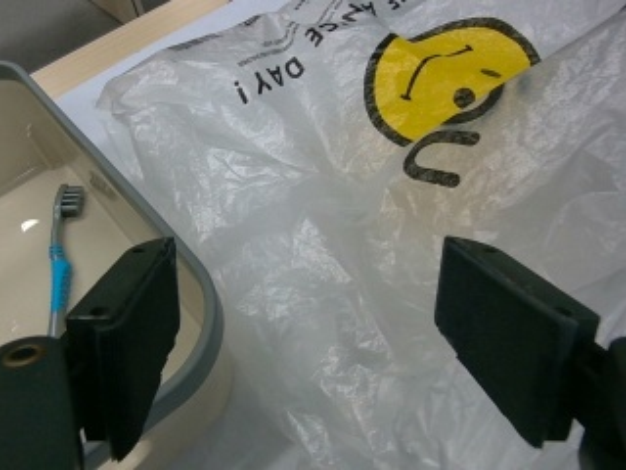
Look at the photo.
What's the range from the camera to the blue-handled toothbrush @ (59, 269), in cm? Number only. 25.2
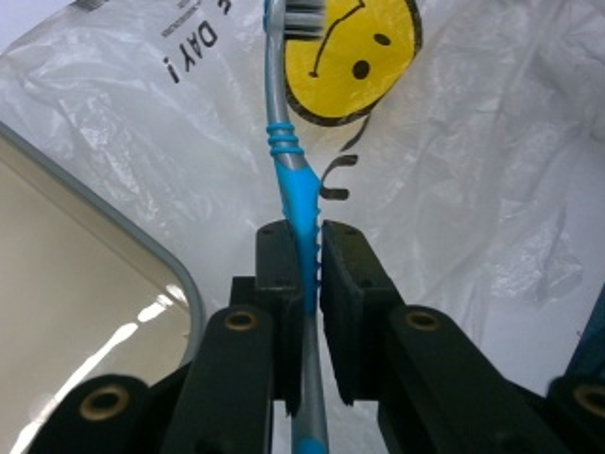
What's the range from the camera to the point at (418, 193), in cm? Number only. 28.0
